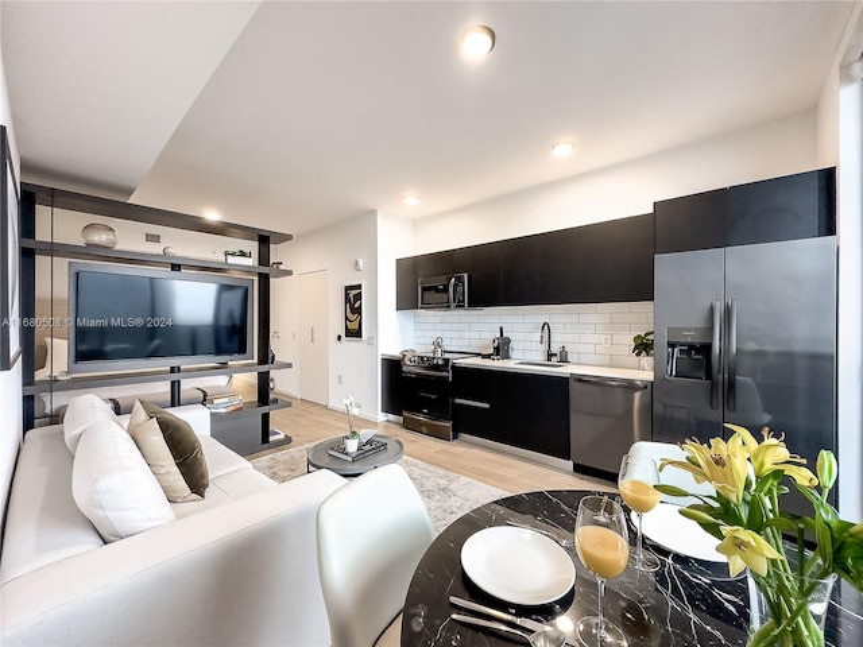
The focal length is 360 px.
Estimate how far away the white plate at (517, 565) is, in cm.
84.2
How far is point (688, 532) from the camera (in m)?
0.962
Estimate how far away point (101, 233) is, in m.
2.654
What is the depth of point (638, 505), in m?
0.878
